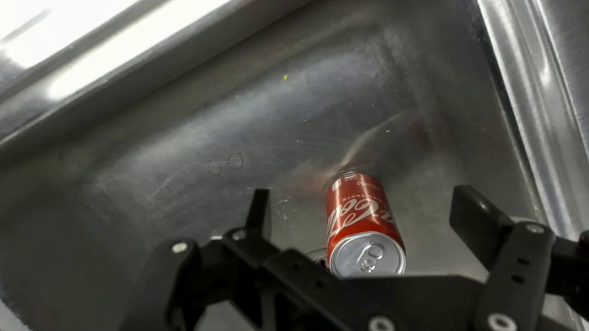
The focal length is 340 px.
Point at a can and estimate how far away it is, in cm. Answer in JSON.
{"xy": [365, 242], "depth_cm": 23.8}
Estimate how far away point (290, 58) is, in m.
0.291
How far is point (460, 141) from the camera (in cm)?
28.7
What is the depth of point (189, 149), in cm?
32.8
